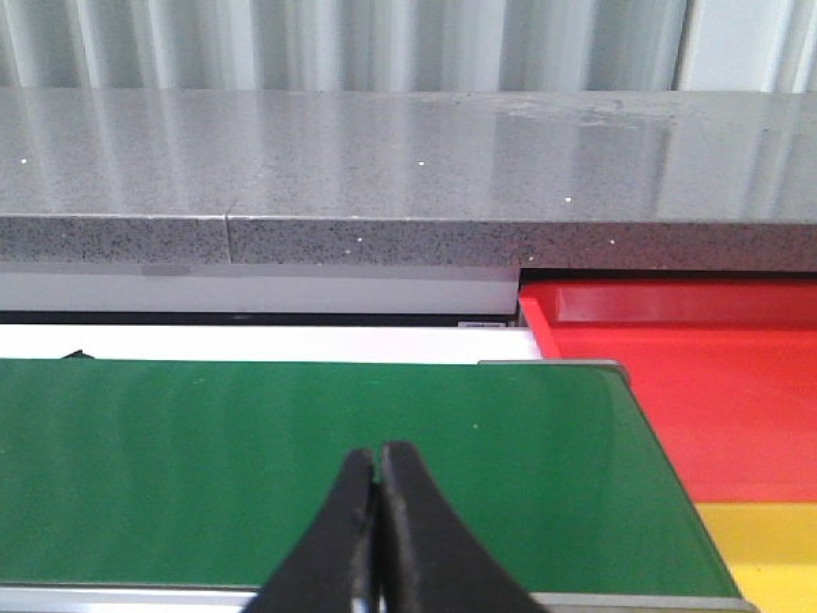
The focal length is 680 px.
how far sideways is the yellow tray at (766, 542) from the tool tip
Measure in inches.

7.2 to the right

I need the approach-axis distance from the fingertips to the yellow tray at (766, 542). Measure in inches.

6.7

